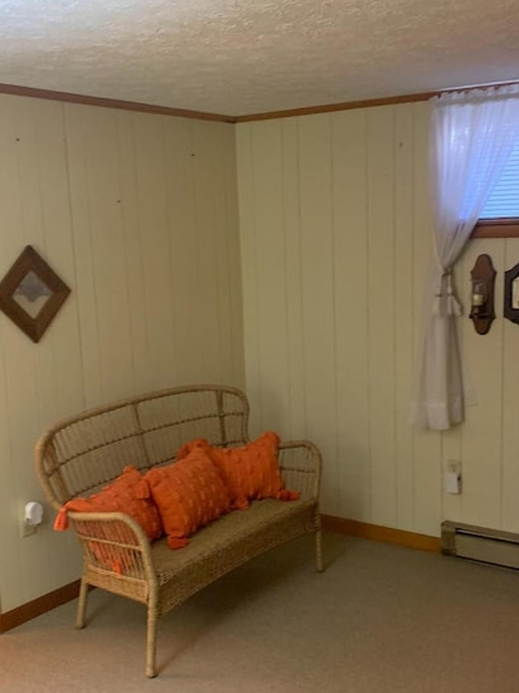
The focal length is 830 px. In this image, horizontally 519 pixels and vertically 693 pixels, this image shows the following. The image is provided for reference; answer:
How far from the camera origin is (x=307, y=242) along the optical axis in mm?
4618

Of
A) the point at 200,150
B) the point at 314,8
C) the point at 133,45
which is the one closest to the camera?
the point at 314,8

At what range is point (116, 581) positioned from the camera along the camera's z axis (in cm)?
337

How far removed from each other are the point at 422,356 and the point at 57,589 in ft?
6.87

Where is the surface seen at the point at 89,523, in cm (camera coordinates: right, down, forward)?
(-68, 72, 338)

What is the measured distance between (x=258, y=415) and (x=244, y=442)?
1.66 feet

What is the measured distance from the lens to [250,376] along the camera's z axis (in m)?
5.00

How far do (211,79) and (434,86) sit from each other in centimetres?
107

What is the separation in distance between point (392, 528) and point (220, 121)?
2.44 metres

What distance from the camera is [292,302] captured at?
475 cm

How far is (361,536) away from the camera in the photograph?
465 cm

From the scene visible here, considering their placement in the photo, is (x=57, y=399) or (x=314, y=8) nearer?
(x=314, y=8)

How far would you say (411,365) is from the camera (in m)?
4.34

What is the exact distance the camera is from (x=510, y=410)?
4.07 meters

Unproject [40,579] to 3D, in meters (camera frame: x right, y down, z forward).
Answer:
(-1.00, 1.06, 3.81)

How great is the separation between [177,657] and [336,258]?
2213 mm

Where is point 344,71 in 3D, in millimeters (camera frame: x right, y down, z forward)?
(352, -1128, 3449)

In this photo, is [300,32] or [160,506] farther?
[160,506]

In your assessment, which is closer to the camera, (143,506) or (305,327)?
(143,506)

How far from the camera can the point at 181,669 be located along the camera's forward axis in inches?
130

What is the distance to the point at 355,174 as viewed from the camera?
439cm

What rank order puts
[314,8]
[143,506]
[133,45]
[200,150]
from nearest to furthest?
[314,8] < [133,45] < [143,506] < [200,150]

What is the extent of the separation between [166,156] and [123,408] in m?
1.32
